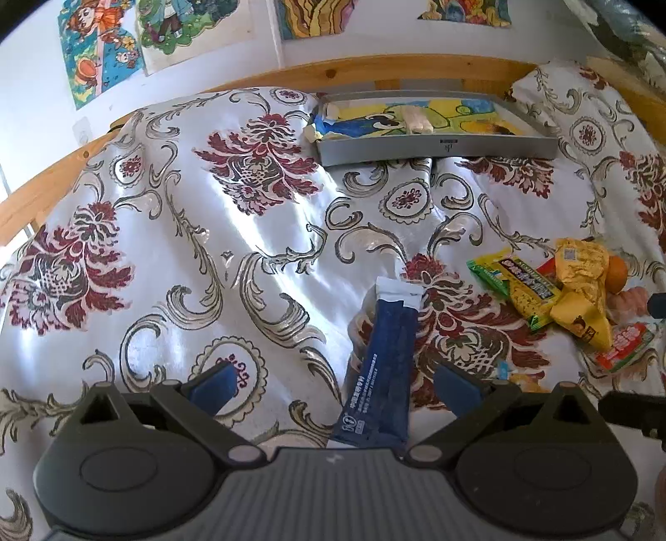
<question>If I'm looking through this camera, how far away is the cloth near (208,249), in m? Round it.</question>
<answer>0.26 m</answer>
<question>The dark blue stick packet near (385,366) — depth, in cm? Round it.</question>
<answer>21 cm</answer>
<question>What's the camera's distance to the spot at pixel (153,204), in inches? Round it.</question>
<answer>12 in</answer>
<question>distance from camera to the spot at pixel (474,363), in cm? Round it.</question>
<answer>21 cm</answer>
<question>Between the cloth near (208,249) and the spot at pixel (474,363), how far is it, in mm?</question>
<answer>239 mm</answer>
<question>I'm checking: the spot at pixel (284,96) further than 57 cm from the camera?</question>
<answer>No</answer>
